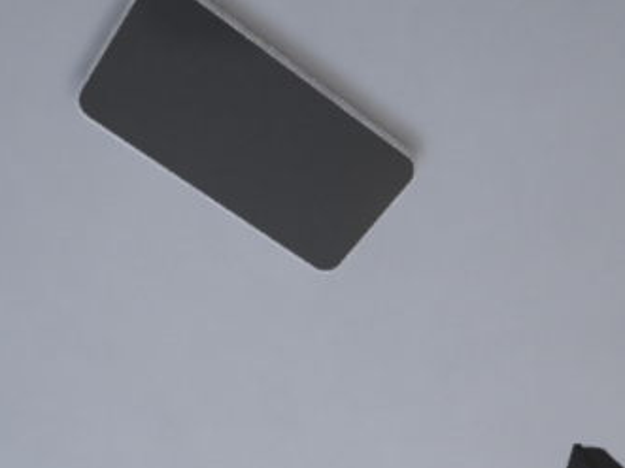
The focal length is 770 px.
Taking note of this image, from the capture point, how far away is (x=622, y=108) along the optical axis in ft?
1.183

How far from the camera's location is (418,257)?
0.380 m

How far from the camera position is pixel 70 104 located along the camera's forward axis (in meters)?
0.336

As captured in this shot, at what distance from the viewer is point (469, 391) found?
0.412 m

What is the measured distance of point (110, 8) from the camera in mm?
323

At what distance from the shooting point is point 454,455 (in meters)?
0.428

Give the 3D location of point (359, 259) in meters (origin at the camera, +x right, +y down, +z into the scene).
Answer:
(0.022, 0.013, 0.377)

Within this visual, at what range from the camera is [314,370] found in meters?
0.399

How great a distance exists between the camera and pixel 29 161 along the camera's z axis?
34.4 centimetres
